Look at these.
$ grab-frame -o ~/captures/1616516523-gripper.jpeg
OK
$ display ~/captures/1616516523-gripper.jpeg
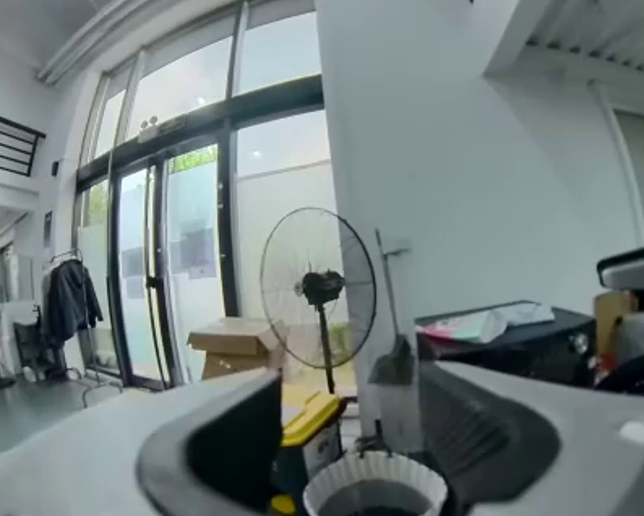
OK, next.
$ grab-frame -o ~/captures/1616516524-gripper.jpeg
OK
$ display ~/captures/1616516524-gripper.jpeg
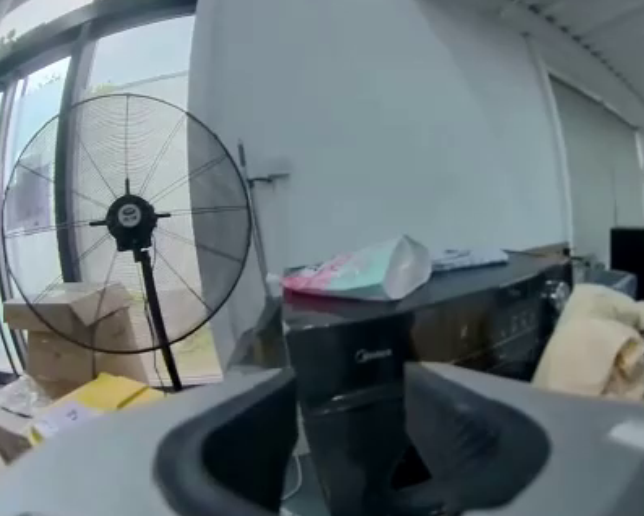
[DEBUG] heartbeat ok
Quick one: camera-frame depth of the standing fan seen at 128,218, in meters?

0.63 meters

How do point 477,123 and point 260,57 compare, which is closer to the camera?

point 260,57

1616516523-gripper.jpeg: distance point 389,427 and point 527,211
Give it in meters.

1.55 meters

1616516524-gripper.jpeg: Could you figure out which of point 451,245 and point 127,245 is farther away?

point 451,245

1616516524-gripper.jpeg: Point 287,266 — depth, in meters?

1.04 meters

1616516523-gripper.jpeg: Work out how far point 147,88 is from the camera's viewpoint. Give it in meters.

2.42 meters

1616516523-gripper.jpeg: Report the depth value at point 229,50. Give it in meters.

2.13 meters

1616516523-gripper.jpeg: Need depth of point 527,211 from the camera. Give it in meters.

1.22 meters

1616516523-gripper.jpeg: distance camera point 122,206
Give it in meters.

2.35 meters

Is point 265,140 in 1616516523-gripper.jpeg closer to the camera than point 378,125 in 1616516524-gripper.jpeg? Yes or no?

no

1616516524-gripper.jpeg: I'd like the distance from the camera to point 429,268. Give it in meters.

0.42 meters

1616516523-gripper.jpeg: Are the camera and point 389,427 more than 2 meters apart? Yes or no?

no

